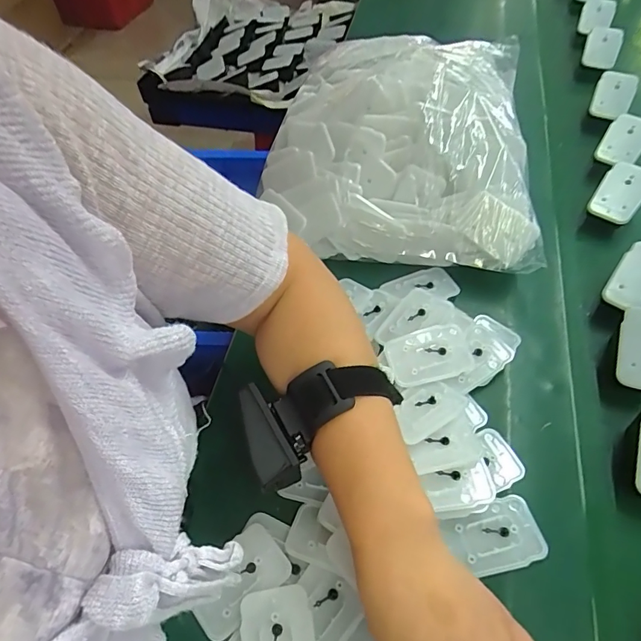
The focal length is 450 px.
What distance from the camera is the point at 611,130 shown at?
0.507m

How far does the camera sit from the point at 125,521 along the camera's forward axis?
176 millimetres

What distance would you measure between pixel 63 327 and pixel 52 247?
30 mm

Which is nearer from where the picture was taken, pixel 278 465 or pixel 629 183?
pixel 278 465

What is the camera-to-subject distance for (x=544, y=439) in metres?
0.342

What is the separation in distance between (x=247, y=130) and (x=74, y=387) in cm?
95.7

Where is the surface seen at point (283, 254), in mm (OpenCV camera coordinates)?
(-24, -41, 288)

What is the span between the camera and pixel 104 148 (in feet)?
0.646

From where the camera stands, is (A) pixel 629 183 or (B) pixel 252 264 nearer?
(B) pixel 252 264

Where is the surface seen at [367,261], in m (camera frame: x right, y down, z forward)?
(0.046, -0.057, 0.454)

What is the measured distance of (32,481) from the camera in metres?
0.158

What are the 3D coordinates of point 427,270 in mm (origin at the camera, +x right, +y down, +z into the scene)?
(104, -47, 444)

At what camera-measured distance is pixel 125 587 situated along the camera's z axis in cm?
16.5

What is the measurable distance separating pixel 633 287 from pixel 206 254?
36.7cm

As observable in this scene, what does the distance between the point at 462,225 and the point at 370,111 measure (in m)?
0.159

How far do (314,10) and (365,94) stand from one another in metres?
0.777

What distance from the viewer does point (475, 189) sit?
42.0 cm

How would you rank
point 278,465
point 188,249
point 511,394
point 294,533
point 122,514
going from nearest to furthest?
1. point 122,514
2. point 188,249
3. point 278,465
4. point 294,533
5. point 511,394

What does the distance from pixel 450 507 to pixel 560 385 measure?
14.8cm

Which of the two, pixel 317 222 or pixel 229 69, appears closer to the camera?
pixel 317 222

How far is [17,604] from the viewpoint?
150 mm

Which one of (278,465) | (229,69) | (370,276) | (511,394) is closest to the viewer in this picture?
(278,465)

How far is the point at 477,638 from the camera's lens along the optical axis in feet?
0.715
